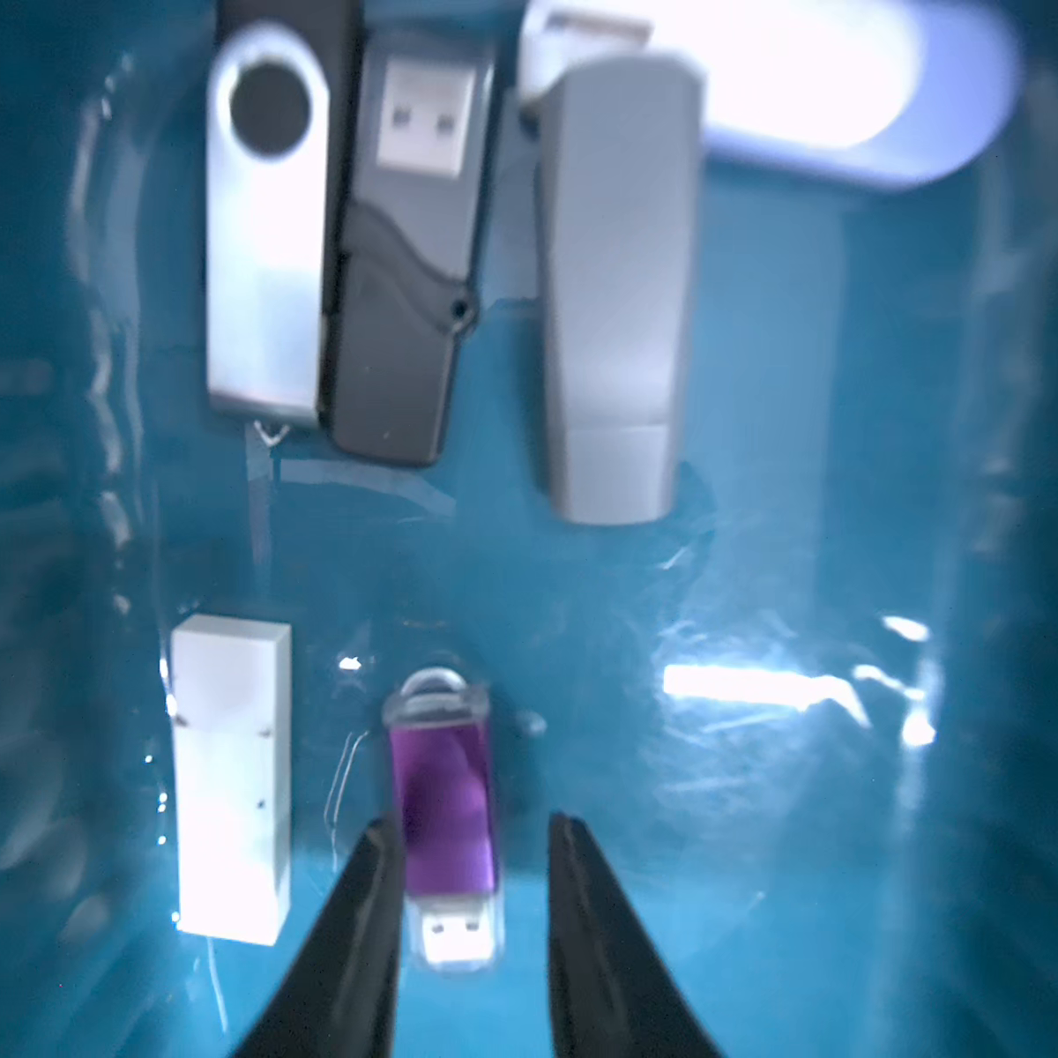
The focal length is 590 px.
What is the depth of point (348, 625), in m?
0.099
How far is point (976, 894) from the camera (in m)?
0.091
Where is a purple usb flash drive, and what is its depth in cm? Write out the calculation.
Position in the image: (439, 711)
Endpoints: (433, 669), (454, 969)
Size in the image = √((454 − 433)² + (969 − 669)²) = 301 px
True size ≈ 5.2 cm
Distance = focal length × true size / size in the image = 590 × 5.2 / 301 = 10.2 cm
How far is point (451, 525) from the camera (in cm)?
9.4
